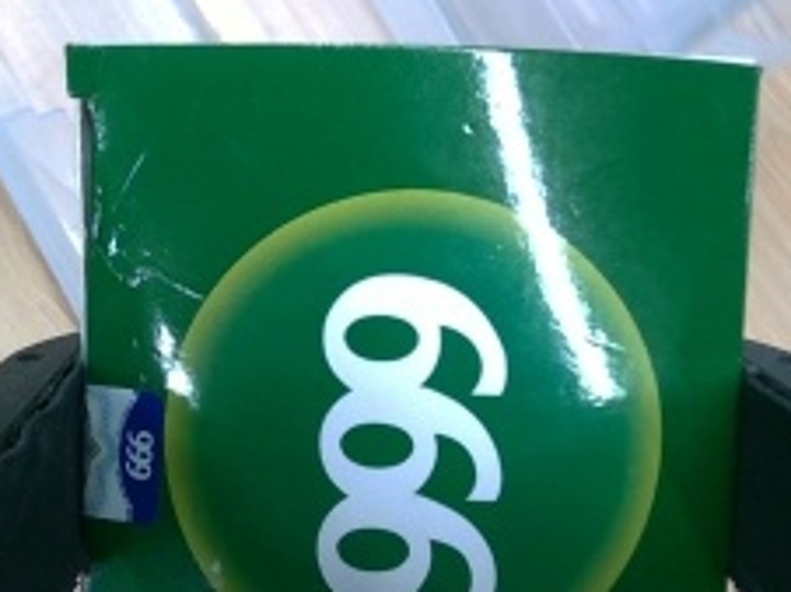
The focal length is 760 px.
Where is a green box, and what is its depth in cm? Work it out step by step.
Pixel: (414, 253)
Endpoints: (159, 395), (736, 395)
Size in the image = 736 − 159 = 577 px
Real size ≈ 6.3 cm
Distance from the camera = focal length × real size ÷ size in the image = 760 × 6.3 ÷ 577 = 8.3 cm
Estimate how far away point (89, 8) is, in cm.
31.7
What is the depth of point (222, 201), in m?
0.082
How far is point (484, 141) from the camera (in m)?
0.080
